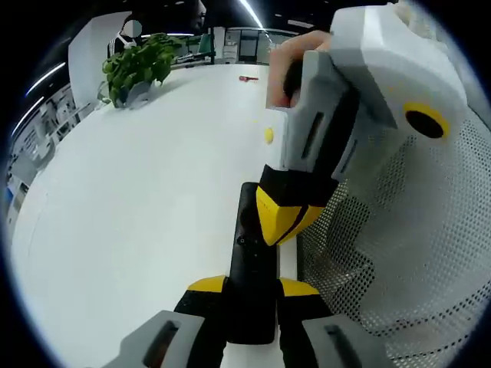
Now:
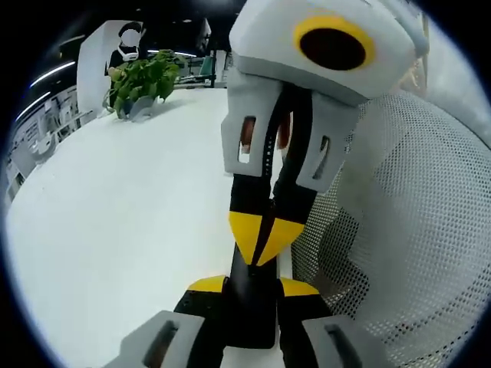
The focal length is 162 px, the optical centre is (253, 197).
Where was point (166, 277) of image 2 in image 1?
[171, 275]
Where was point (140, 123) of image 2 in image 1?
[138, 109]
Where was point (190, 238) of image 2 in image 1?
[193, 233]
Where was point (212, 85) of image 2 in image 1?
[212, 62]
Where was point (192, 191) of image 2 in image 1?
[193, 180]
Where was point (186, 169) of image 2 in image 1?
[186, 156]
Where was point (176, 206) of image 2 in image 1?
[178, 198]
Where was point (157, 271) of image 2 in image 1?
[163, 269]
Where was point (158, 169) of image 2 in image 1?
[158, 159]
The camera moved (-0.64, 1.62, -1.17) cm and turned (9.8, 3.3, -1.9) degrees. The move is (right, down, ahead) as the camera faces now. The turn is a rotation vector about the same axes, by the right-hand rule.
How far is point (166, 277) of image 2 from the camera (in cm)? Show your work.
Same point in image 1: (171, 275)
Lens distortion: too large to triangulate
Depth by eye: about 11.4 cm
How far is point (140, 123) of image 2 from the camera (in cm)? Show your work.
Same point in image 1: (138, 109)
Lens distortion: too large to triangulate
Depth by eye: about 40.6 cm
